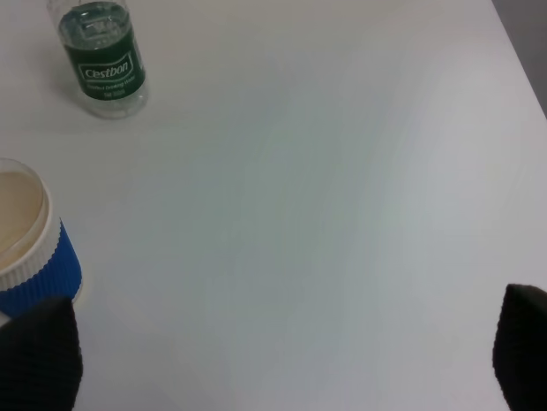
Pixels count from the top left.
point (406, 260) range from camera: 38.5 cm
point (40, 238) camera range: 29.1 cm
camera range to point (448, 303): 36.6 cm
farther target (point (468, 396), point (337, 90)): point (337, 90)
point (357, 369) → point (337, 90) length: 26.2 cm
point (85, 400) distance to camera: 31.1 cm
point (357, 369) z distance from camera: 33.3 cm
